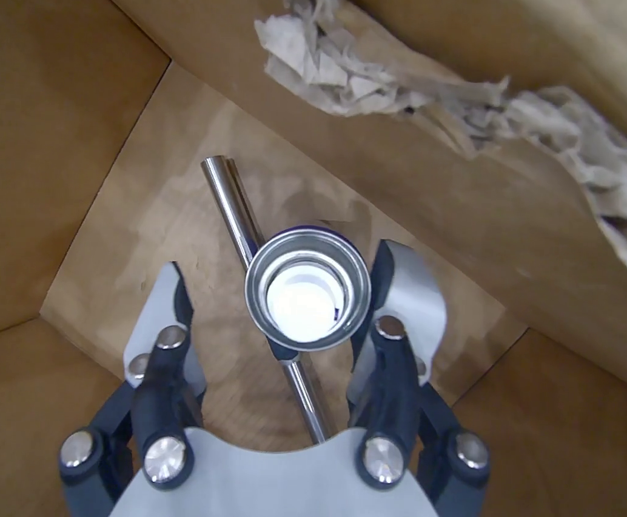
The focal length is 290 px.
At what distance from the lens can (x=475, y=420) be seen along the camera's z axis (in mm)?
196

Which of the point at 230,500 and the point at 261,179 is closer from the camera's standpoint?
the point at 230,500

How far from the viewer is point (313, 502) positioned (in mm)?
54

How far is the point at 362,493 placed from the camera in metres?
0.057

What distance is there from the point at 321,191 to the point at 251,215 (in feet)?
0.156

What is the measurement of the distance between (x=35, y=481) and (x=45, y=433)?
28 mm

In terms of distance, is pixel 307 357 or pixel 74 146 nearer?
pixel 74 146

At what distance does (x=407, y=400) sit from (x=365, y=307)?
2.9 cm

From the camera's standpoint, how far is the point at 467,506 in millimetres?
66

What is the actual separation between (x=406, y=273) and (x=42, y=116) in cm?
17.3

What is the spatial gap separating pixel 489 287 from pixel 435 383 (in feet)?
0.264

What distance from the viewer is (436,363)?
0.688 feet

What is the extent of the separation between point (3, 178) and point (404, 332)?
7.34 inches

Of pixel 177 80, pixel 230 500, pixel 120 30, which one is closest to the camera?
pixel 230 500

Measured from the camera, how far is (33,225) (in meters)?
0.153

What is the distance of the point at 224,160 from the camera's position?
17.5 centimetres

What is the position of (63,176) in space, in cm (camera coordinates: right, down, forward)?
(-14.6, -4.6, 15.3)

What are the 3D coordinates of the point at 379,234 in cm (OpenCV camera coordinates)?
(4.2, -1.3, 19.4)

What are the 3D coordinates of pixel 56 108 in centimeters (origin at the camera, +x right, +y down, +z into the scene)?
(-12.4, -7.1, 12.2)

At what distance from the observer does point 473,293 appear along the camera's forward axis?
200mm

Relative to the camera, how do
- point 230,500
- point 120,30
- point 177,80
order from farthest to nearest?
1. point 177,80
2. point 120,30
3. point 230,500

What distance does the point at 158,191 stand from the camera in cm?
18.9

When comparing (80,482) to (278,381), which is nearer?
(80,482)
